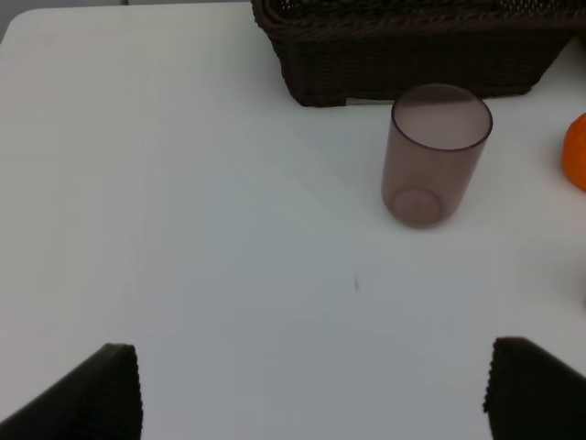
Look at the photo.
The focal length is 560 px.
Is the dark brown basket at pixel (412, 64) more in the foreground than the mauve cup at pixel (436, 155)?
no

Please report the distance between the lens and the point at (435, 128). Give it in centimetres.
41.5 cm

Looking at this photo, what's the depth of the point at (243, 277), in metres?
0.424 m

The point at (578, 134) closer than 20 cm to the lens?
no

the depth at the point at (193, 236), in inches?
17.7 in

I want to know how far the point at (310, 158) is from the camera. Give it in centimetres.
50.5 cm

